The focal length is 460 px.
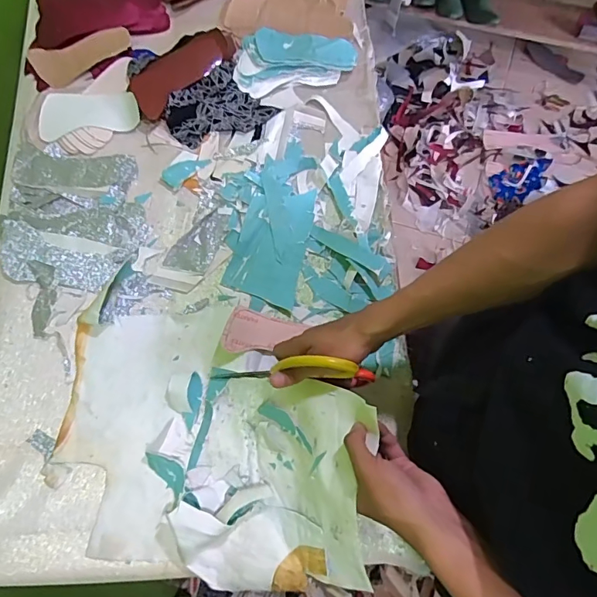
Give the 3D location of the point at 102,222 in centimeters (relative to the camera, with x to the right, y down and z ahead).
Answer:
(-28.7, -11.2, 67.2)

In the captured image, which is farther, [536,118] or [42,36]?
[536,118]

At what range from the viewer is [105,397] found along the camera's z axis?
2.069 feet

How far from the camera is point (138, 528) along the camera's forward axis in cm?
56.7

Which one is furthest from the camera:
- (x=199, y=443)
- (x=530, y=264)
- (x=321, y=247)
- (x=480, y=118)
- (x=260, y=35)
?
(x=480, y=118)

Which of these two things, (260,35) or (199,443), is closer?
(199,443)

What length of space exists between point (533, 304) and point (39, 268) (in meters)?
0.64

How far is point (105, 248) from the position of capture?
0.67 metres

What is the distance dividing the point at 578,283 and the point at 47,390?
639 millimetres

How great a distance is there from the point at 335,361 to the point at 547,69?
1.79 m

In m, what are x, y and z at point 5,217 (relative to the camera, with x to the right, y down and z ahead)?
(-0.430, -0.118, 0.672)

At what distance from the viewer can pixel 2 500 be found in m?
0.58

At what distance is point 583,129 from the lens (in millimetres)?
1631

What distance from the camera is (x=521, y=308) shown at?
17.31 inches

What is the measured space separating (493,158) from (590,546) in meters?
1.57

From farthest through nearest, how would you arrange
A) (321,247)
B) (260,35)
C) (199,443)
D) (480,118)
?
(480,118), (260,35), (321,247), (199,443)

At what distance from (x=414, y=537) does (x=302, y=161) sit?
0.55m

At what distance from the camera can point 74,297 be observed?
0.66m

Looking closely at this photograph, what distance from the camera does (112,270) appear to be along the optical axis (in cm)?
66.7

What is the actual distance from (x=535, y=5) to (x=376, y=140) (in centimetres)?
132.5

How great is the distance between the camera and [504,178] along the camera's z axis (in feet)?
5.18

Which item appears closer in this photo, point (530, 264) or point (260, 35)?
point (530, 264)

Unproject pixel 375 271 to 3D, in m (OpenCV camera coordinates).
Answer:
(0.109, -0.038, 0.652)
